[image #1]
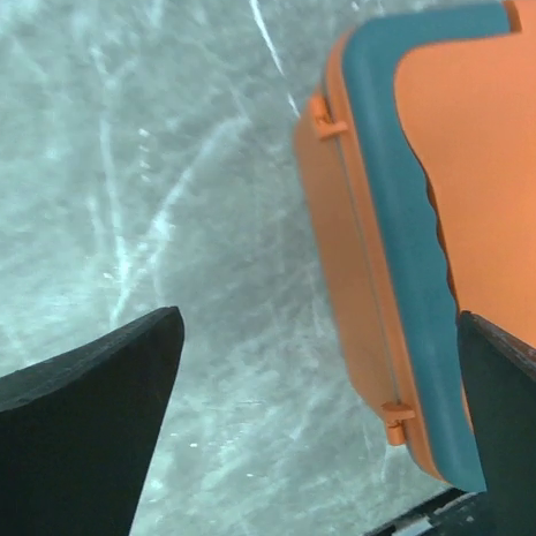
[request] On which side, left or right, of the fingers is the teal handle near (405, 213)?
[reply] Right.
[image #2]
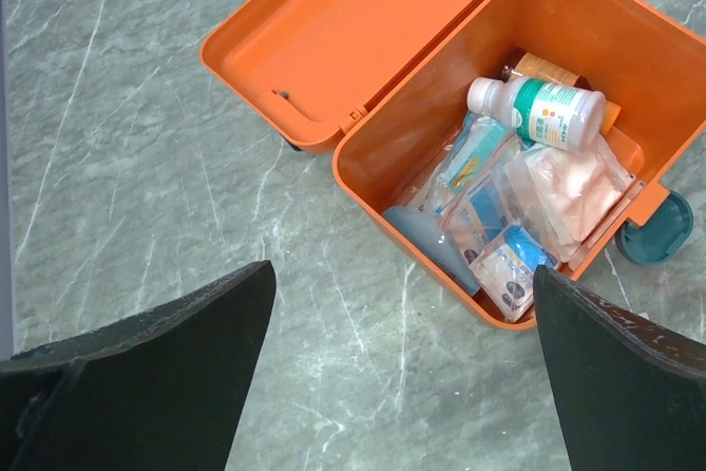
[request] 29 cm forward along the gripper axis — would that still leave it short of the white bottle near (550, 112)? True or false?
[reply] False.
